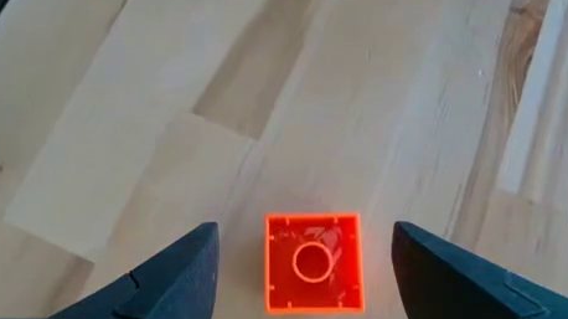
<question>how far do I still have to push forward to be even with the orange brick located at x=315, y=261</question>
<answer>1.7 cm.</answer>
